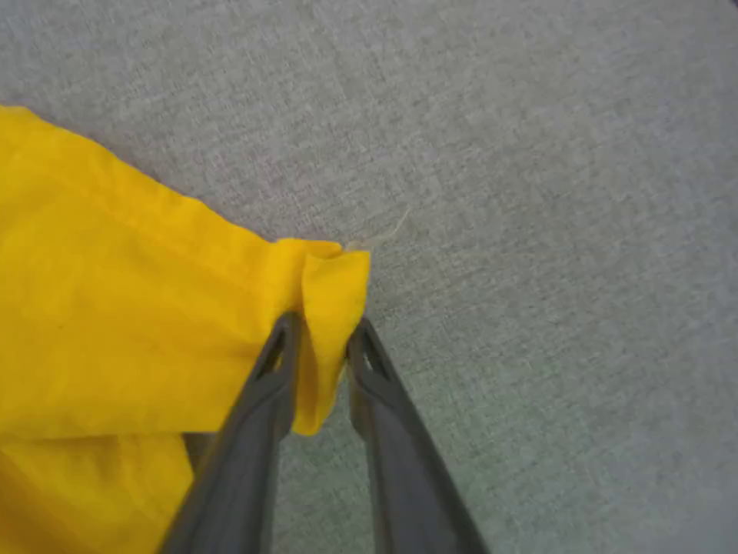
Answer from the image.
The distance from the camera to point [498, 117] is 128 millimetres.
The distance from the camera to point [53, 289] is 92 millimetres.
The distance from the camera to point [40, 414] is 88 millimetres.
The distance from the camera to point [531, 225] is 124 millimetres.
